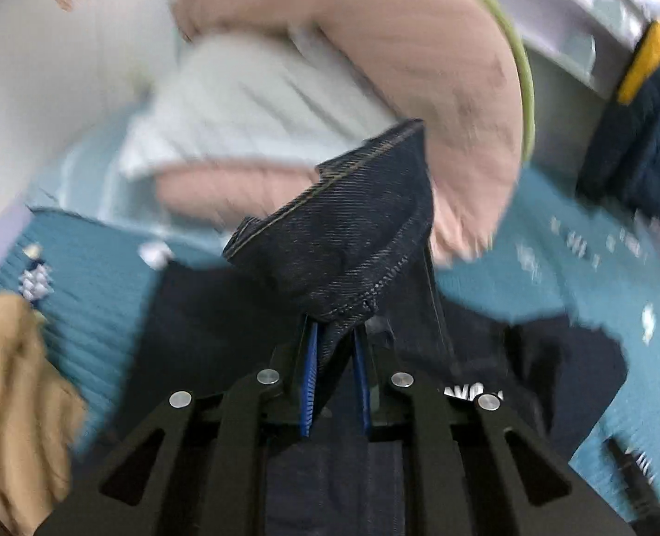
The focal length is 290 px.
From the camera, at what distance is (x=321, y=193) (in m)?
0.074

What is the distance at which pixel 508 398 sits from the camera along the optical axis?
209 mm

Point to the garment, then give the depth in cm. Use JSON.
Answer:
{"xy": [223, 324], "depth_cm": 23.5}

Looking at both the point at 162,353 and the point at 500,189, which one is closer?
the point at 162,353

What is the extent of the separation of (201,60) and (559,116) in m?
0.954

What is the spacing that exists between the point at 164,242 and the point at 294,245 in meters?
0.317

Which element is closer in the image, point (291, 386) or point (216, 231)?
point (291, 386)

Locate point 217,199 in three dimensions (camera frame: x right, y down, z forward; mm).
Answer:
(-118, -70, 278)

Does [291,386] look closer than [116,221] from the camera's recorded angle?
Yes

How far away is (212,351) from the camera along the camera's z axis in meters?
0.217

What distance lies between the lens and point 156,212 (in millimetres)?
313

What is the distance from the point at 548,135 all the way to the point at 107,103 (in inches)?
46.16

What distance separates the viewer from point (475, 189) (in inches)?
10.62

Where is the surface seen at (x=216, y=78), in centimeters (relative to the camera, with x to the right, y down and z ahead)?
(-11.5, -18.8, 22.6)

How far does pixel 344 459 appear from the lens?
170 mm

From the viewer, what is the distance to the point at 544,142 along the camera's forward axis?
2.166 feet

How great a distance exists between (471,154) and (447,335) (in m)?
0.180

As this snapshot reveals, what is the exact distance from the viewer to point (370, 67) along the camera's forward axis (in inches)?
9.09
